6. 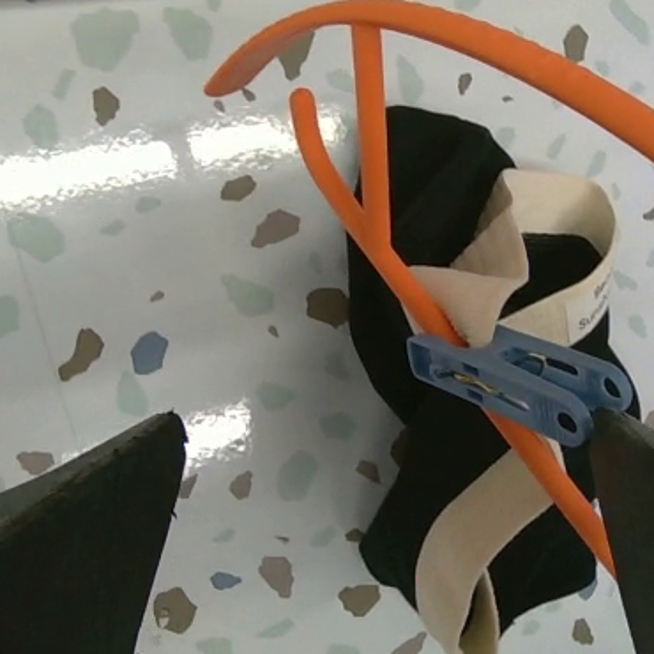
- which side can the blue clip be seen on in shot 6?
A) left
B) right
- B) right
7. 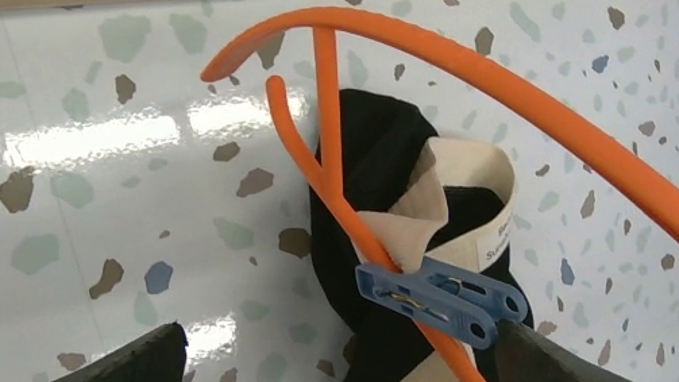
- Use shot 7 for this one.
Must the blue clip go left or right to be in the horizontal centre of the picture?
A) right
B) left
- B) left
